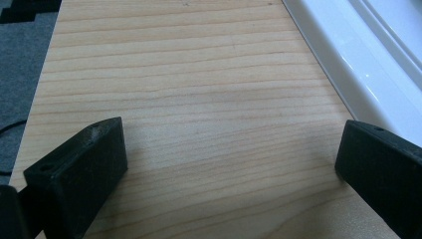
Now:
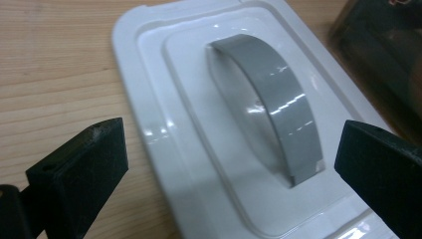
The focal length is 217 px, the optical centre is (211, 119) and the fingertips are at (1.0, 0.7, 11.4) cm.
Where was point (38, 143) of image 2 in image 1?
[211, 74]
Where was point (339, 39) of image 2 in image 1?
out of view
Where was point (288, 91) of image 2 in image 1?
out of view
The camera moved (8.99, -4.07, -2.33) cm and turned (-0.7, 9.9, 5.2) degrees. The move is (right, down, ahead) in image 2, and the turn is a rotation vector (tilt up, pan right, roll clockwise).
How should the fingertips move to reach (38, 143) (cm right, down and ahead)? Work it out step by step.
Match in image 1: (211, 74)
Lens distortion: small
With the camera's turn undone = (211, 74) rotated by (0.7, -9.9, -5.2) degrees = (169, 72)
Parallax in x = 169 - 38 = 131 px
Pixels from centre = 169 - 211 = -42 px
Depth = (focal length * move right - pixels from centre * move ahead) / parallax = (217 * 8.99 - (-42) * (-2.33)) / 131 = (1950.83 - 97.86) / 131 = 1852.97 / 131 = 14.1 cm
Right of the camera ≈ -11.4 cm
Down from the camera ≈ 1.6 cm
Offset = (right, down, depth) - fingertips = (-11.4, 1.6, 14.1) - (1.0, 0.7, 11.4) = (-12.4, 0.9, 2.7) cm
Is that point where the fingertips would close? no
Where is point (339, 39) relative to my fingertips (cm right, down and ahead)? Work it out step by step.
Match in image 1: out of view, so can't triangulate
Estimated depth ≈ 21.0 cm
Right of the camera ≈ 12.6 cm
Down from the camera ≈ -7.9 cm
Offset = (right, down, depth) - fingertips = (12.6, -7.9, 21.0) - (1.0, 0.7, 11.4) = (11.6, -8.6, 9.6) cm
Is that point where the fingertips would close? no
